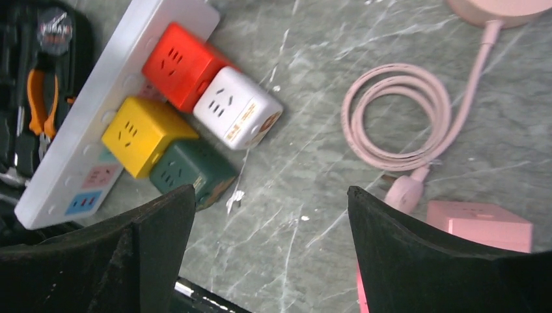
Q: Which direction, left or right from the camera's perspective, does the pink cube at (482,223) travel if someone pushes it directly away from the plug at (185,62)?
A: right
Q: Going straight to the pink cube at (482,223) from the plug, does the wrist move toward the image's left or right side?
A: right
